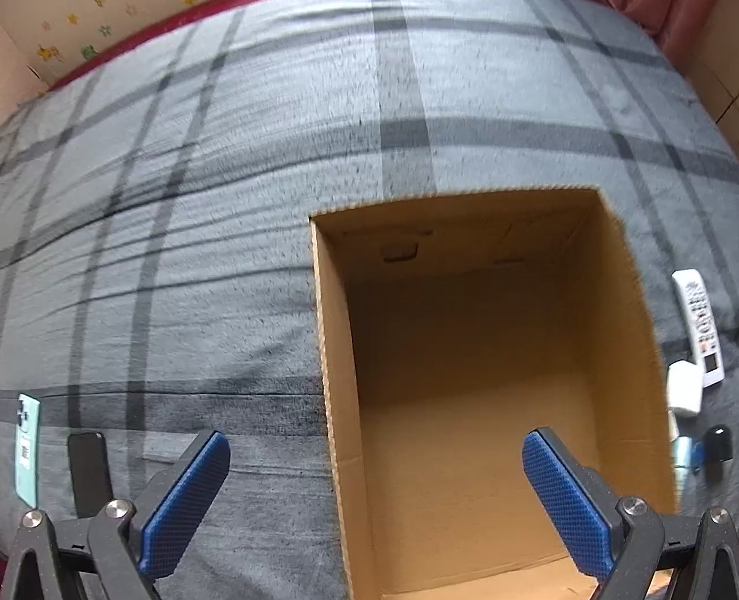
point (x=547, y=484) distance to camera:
8.6 centimeters
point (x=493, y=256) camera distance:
29.8 centimeters
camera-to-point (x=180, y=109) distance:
47.3 centimeters
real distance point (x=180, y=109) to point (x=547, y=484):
65.7 centimeters
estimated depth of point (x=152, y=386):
31.7 centimeters
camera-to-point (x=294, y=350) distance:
31.9 centimeters
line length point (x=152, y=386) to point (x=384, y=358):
24.6 centimeters
